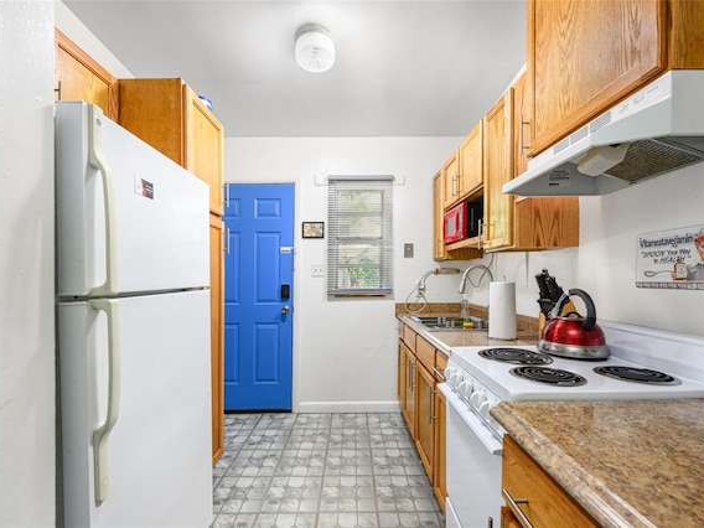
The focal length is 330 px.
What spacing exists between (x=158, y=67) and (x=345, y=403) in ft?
9.62

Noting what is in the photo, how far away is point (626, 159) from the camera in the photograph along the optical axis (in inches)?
42.2

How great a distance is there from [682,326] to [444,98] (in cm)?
201

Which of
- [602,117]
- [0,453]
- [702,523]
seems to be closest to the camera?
[702,523]

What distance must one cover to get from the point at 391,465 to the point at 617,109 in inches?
86.7

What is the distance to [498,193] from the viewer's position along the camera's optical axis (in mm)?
1795

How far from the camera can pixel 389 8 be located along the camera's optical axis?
166cm

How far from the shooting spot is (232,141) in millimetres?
3077

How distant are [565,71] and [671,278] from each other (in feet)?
2.49

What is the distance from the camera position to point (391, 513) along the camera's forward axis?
175cm

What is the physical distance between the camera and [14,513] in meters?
0.62

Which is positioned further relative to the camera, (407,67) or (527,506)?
(407,67)

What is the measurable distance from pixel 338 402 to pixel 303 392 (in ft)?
1.12

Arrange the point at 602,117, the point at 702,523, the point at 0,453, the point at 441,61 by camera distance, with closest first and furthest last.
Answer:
the point at 702,523
the point at 0,453
the point at 602,117
the point at 441,61

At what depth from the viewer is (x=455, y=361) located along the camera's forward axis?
141 cm

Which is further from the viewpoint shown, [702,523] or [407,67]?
[407,67]

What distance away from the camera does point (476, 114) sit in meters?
2.73

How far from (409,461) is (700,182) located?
208cm

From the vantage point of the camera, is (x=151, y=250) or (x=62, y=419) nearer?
(x=62, y=419)

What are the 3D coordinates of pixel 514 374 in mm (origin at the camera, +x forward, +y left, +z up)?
(1042, -497, -340)

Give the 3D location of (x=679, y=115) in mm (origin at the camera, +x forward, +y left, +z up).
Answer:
(725, -685, 311)

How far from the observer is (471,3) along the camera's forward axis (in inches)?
63.9

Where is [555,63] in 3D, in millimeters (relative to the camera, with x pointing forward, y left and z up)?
(1135, -675, 666)
